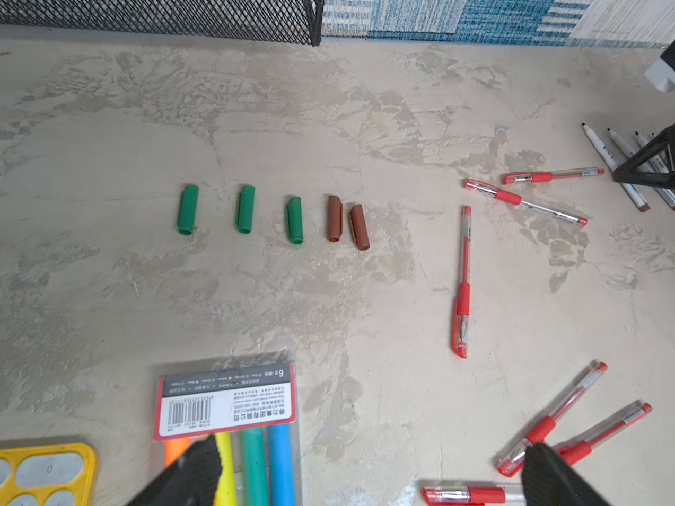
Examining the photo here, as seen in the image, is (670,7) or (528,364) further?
(670,7)

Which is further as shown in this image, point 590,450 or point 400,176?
point 400,176

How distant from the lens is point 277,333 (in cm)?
29.4

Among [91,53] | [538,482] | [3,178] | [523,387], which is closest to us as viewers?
[538,482]

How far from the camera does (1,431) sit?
0.823ft

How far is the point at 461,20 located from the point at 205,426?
1.763 ft

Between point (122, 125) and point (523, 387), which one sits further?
point (122, 125)

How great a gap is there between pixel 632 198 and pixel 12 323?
24.26 inches

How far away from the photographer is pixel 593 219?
15.15 inches

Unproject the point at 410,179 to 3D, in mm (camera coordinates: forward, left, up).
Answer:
(374, -79, 73)

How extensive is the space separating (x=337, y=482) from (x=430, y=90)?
40.3cm

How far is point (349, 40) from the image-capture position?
0.450 metres

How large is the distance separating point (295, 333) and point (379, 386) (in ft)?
0.262

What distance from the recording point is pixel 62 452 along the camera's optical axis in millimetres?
242

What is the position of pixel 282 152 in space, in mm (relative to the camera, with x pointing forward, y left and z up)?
(366, 53, 93)

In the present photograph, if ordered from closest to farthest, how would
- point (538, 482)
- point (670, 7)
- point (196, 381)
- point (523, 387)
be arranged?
point (538, 482) → point (196, 381) → point (523, 387) → point (670, 7)

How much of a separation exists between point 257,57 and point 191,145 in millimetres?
134

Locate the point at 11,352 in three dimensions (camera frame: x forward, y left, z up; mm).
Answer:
(270, 223, -65)

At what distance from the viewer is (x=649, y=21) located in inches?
20.90

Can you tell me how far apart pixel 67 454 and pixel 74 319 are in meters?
0.087

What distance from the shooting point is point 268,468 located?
0.249 meters

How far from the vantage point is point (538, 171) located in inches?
15.91

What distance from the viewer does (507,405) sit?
0.290m
